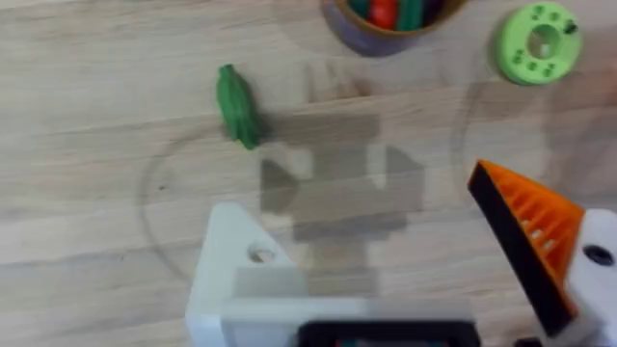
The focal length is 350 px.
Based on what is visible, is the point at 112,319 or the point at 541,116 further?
the point at 541,116

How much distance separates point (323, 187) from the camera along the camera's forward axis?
1.356ft

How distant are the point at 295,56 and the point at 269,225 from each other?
7.95 inches

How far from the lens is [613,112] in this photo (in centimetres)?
42.9

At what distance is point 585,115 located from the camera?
0.427m

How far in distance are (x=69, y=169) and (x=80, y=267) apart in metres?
0.112

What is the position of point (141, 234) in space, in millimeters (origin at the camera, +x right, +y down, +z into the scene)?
(-188, 66, 400)

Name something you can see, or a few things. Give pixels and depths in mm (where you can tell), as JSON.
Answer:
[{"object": "orange wedge", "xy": [531, 231]}, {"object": "bucket", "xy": [386, 19], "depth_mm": 356}, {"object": "dark green vegetable", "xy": [236, 104], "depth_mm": 386}]

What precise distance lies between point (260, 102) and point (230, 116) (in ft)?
0.155

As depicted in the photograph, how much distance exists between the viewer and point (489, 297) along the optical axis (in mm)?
416

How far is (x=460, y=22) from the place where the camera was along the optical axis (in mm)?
426

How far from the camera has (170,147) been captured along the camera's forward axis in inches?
15.99

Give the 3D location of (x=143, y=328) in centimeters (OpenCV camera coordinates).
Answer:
(-18.4, 17.1, 39.6)

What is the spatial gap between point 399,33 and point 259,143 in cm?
19.0

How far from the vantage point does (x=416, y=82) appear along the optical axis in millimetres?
421

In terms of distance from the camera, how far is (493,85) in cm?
42.5
